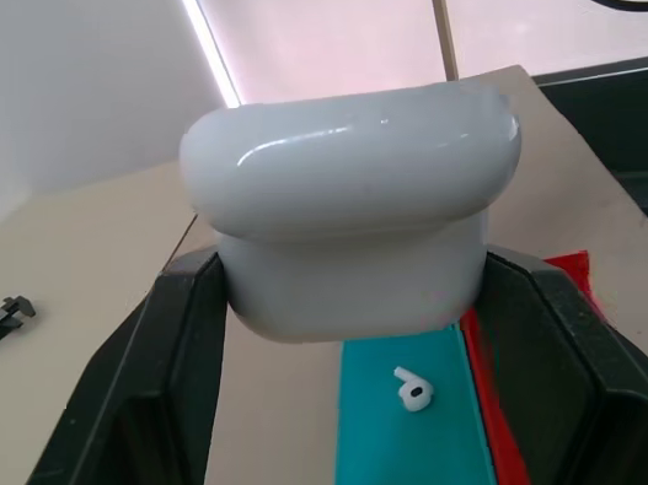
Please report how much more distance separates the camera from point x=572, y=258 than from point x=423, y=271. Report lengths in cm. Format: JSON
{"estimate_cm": 17.1}
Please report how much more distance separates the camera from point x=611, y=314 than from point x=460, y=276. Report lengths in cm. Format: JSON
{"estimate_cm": 17.1}
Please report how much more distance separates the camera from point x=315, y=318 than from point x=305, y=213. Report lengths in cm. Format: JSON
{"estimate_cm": 2.1}
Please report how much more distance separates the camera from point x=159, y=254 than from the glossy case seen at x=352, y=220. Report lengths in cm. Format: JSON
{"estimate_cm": 38.9}
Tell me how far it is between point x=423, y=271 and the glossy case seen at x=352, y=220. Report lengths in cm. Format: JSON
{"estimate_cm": 2.1}
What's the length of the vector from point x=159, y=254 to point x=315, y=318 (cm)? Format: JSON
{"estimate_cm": 40.1}
